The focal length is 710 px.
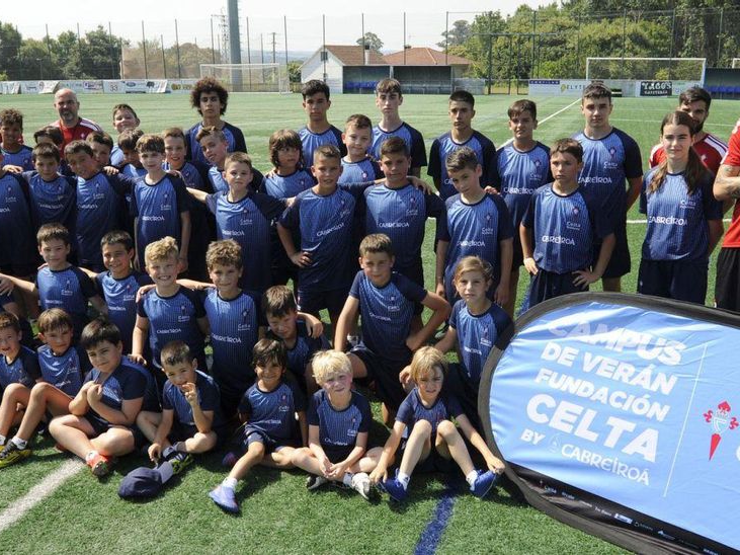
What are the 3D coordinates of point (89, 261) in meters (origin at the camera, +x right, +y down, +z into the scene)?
(-2.35, -0.13, 5.87)

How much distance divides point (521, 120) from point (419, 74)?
1813 inches

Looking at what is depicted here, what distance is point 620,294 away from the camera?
3631 mm

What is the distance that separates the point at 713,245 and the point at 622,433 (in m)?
1.88

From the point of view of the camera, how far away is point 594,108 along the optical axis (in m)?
5.34

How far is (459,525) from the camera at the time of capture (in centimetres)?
359

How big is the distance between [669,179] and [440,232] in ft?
4.94

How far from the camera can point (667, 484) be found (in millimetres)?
3283

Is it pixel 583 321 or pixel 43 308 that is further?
pixel 43 308

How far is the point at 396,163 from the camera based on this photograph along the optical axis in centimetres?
497

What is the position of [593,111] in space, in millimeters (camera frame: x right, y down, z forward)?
(1639, -1217, 5342)

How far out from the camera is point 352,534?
11.6 feet

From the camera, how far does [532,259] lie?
499 centimetres

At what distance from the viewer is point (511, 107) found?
563 centimetres

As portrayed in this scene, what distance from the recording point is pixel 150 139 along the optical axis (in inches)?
215

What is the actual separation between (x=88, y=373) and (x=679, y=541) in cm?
345

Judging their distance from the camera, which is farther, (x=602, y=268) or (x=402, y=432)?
(x=602, y=268)

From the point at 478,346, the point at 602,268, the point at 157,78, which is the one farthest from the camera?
the point at 157,78

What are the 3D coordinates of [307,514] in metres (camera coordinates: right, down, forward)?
(-0.33, 1.23, 3.69)

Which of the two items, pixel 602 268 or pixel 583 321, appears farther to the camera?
pixel 602 268

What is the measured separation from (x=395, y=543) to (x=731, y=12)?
54.4 m

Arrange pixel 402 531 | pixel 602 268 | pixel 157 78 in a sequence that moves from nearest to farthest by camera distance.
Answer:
pixel 402 531, pixel 602 268, pixel 157 78

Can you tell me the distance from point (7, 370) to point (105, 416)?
2.98ft
